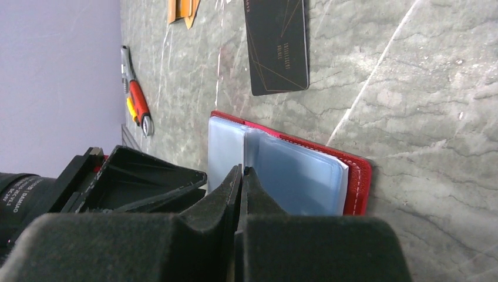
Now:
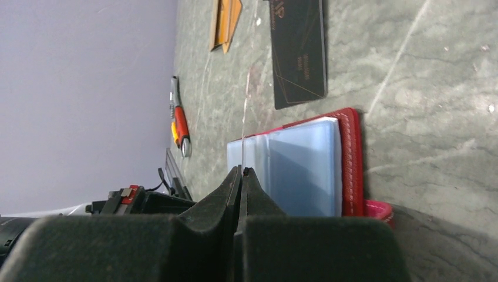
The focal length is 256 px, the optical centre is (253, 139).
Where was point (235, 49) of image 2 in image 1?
[201, 25]
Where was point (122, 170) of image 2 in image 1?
[73, 150]
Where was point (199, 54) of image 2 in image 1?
[155, 24]
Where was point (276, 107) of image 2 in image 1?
[254, 93]
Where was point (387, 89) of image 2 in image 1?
[369, 88]
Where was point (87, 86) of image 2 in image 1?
[15, 58]
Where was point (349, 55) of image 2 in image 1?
[332, 50]
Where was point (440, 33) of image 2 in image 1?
[421, 43]
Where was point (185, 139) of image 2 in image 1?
[146, 117]
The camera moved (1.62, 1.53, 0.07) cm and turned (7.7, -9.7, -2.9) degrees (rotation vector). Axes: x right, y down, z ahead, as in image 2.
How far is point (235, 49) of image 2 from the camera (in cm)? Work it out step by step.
In image 1: (201, 25)
Lens distortion: small
Without the rotation = (201, 25) rotated by (-7.7, 9.7, 2.9) degrees = (251, 65)
Disparity in x = 251 − 235 = 16 px
Pixels from centre = 251 − 253 = -2 px
Depth = (focal length × move right − pixels from centre × move ahead) ÷ disparity = (256 × 1.62 − (-2) × 0.07) ÷ 16 = (414.72 − (-0.14)) ÷ 16 = 414.86 ÷ 16 = 25.9 cm
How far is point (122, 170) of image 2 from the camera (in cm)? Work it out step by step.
In image 1: (73, 150)
Lens distortion: small
Without the rotation = (73, 150) rotated by (-7.7, 9.7, 2.9) degrees = (129, 175)
Disparity in x = 129 − 122 = 7 px, too small to triangulate
Depth ≈ 71.5 cm
